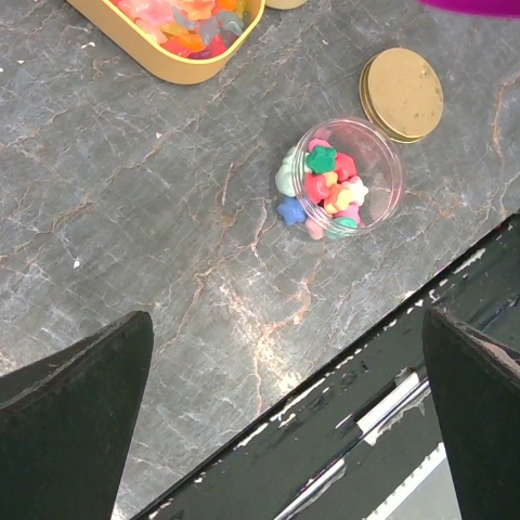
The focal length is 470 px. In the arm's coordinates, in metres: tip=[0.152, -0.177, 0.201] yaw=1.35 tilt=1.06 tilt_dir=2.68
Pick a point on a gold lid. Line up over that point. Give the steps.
Gold lid: at (400, 81)
Going straight down, the gripper lands at: (179, 321)
Offset right in the picture: about 0.184 m
Offset up in the picture: about 0.209 m
Picture right, in the arm's axes = (cos(yaw), sin(yaw)) = (cos(1.35), sin(1.35)) = (0.219, 0.976)
Picture up, in the arm's axes = (-sin(yaw), cos(yaw)) = (-0.976, 0.219)
Move = offset right * picture right + offset up * picture up = 0.184 * (0.219, 0.976) + 0.209 * (-0.976, 0.219) = (-0.164, 0.225) m
New position = tip + move = (0.152, -0.177) + (-0.164, 0.225) = (-0.012, 0.048) m
Distance to move = sqrt((-0.164)^2 + 0.225^2) = 0.278 m
Already lined up (within 0.02 m)? 0.278 >= 0.02, so no
